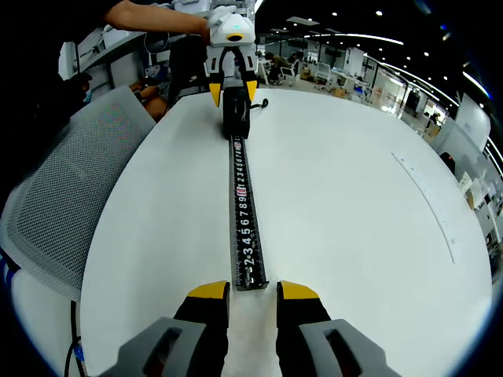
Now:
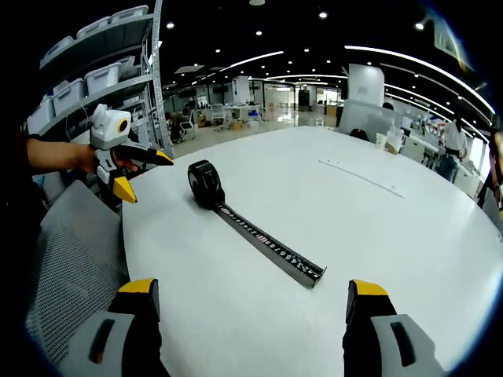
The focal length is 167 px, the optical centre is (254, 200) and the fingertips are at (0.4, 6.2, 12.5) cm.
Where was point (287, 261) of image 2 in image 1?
[239, 234]
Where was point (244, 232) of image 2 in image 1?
[232, 174]
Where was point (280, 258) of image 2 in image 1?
[235, 226]
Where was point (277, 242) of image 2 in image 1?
[252, 205]
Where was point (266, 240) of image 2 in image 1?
[244, 196]
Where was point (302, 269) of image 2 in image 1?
[246, 260]
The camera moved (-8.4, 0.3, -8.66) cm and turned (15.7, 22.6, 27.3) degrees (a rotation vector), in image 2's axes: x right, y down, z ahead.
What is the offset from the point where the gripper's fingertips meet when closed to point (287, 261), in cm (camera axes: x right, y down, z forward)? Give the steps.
Match in image 1: (239, 234)
Lens distortion: small
Without the rotation = (239, 234) rotated by (-15.7, -22.6, -27.3) degrees = (198, 313)
Shift in x = 198 - 287 = -89 px
Pixels from centre = 198 - 254 = -56 px
Depth = (focal length * move right - pixels from centre * move ahead) / shift = (167 * (-8.4) - (-56) * (-8.66)) / (-89) = (-1402.8 - 484.96) / (-89) = -1887.76 / (-89) = 21.2 cm
Right of the camera ≈ 4.4 cm
Down from the camera ≈ 8.2 cm
Offset = (right, down, depth) - fingertips = (4.4, 8.2, 21.2) - (0.4, 6.2, 12.5) = (4.0, 2.0, 8.7) cm
Is that point where the fingertips would close? no
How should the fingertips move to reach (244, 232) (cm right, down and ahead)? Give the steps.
Match in image 1: (232, 174)
Lens distortion: small
Without the rotation = (232, 174) rotated by (-15.7, -22.6, -27.3) degrees = (159, 251)
Shift in x = 159 - 244 = -85 px
Pixels from centre = 159 - 254 = -95 px
Depth = (focal length * move right - pixels from centre * move ahead) / shift = (167 * (-8.4) - (-95) * (-8.66)) / (-85) = (-1402.8 - 822.7) / (-85) = -2225.5 / (-85) = 26.2 cm
Right of the camera = (x - centre x) * depth / focal length = (244 - 254) * 26.2 / 167 = -1.6 cm
Down from the camera = (y - centre y) * depth / focal length = (232 - 200) * 26.2 / 167 = 5.0 cm
Offset = (right, down, depth) - fingertips = (-1.6, 5.0, 26.2) - (0.4, 6.2, 12.5) = (-2.0, -1.2, 13.7) cm
Is that point where the fingertips would close? no
